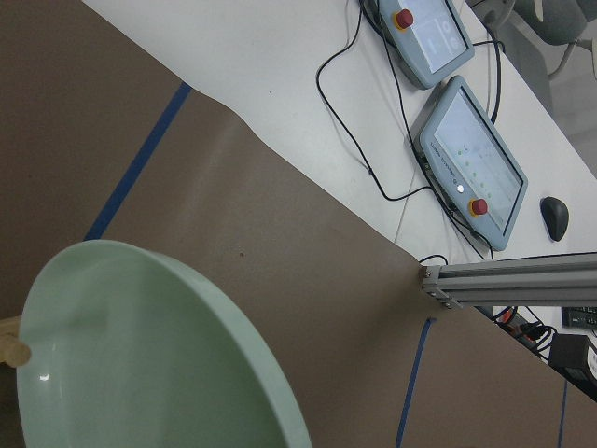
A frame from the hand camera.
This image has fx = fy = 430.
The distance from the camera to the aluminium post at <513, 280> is 0.461 m.
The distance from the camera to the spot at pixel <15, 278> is 0.304 m.
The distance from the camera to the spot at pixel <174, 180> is 0.384 m.
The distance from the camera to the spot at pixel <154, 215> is 0.369 m.
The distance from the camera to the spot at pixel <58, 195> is 0.328 m.
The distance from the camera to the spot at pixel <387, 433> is 0.492 m.
